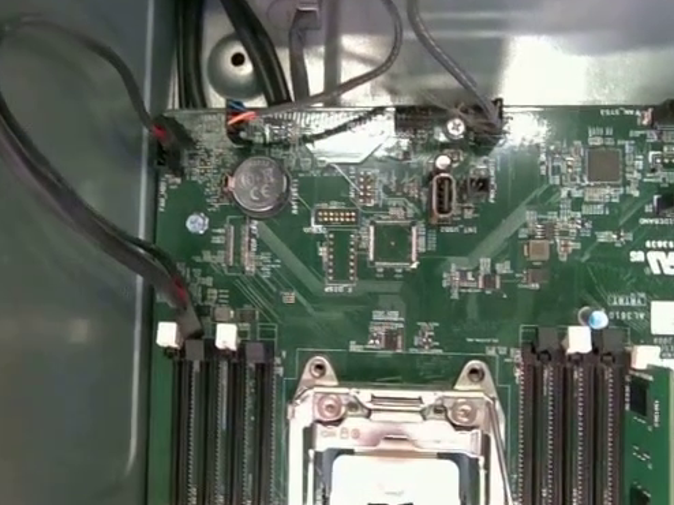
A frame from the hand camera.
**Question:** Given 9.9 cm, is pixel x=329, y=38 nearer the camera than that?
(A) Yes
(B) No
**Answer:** (B)

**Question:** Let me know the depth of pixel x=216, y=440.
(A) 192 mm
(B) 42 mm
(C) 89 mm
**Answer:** (A)

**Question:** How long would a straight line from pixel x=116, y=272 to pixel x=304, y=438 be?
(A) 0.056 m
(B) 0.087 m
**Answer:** (B)

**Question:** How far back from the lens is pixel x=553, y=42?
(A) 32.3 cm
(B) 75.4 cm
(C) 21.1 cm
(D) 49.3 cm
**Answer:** (C)

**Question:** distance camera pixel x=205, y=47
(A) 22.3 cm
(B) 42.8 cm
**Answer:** (A)

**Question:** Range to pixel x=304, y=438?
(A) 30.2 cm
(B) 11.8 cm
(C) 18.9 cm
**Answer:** (C)

